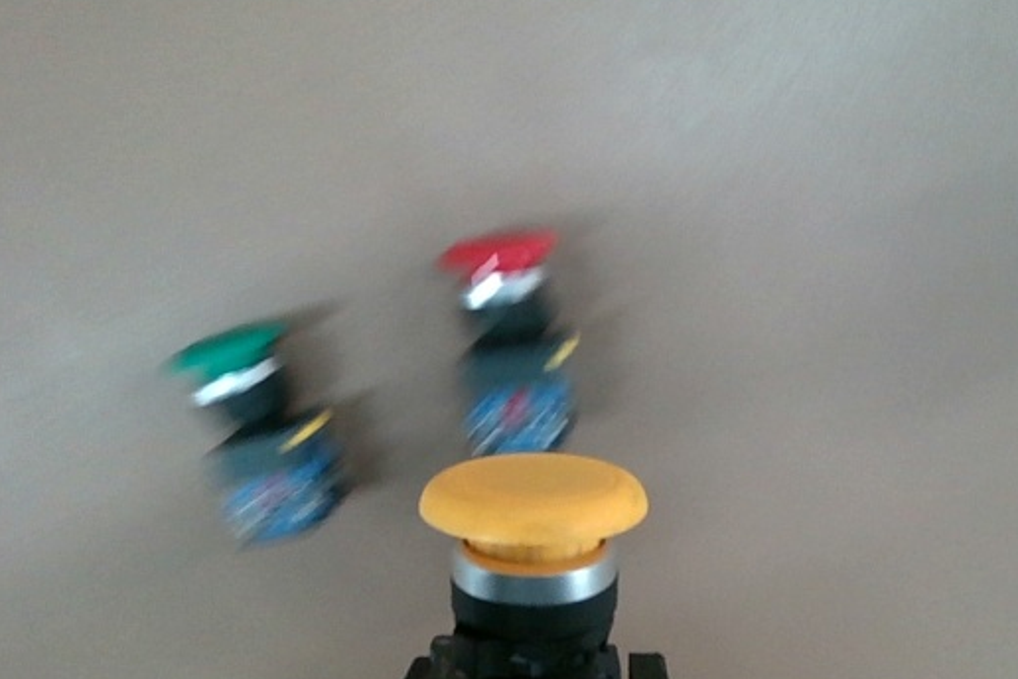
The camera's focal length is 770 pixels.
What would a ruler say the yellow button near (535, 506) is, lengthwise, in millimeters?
~40 millimeters
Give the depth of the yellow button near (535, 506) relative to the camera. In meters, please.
~0.130 meters
